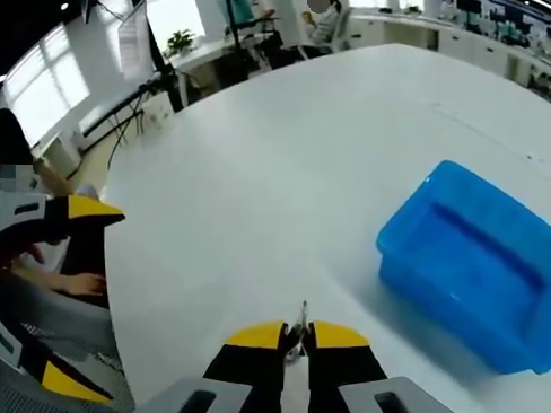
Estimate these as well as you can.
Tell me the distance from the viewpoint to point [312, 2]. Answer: About 138.2 cm
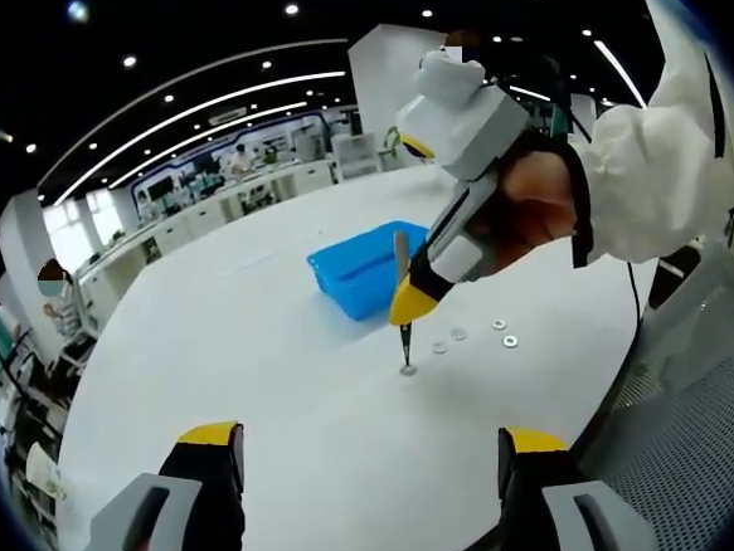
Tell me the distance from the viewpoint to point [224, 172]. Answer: About 446.1 cm
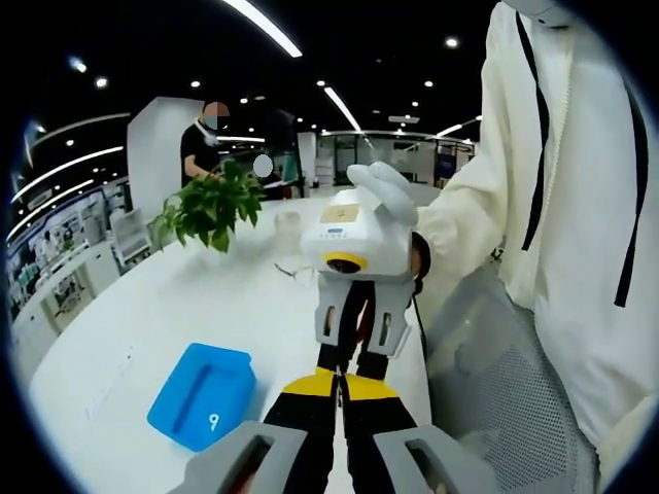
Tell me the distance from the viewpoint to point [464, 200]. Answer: About 22.0 cm
